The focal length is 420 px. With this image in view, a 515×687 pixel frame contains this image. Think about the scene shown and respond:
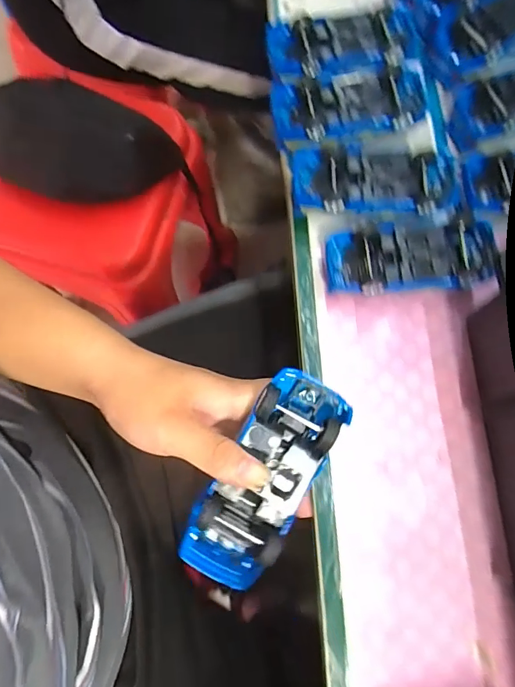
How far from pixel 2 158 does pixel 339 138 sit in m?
0.47

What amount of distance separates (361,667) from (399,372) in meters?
0.21

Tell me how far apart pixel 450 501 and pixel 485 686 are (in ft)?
0.40

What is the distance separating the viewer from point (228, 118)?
1.10 m

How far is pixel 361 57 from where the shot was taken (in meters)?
0.39

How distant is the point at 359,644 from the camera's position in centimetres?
29.9

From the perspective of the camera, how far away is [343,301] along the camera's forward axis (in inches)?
14.11

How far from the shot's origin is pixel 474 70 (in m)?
0.41

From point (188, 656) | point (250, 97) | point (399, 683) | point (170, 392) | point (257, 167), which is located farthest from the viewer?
point (257, 167)

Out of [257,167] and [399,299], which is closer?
[399,299]

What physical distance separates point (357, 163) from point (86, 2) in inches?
22.23

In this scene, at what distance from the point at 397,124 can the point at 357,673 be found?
0.43 metres

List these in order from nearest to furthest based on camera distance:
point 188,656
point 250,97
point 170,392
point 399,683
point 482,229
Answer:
point 170,392
point 399,683
point 482,229
point 188,656
point 250,97

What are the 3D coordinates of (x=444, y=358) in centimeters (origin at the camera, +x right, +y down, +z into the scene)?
(15.9, 1.3, 36.0)

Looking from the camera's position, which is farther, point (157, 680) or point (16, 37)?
point (16, 37)

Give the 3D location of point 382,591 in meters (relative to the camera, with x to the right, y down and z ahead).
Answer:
(0.091, 0.182, 0.310)

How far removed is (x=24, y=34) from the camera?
74.5 centimetres

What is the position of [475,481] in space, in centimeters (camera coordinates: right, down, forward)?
(17.1, 10.9, 33.3)

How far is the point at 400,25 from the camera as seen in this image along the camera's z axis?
41.2 cm

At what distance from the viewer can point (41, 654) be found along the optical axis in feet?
0.82

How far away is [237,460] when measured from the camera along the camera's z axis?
0.23 m

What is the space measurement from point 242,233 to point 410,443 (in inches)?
38.40

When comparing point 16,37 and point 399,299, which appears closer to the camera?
point 399,299
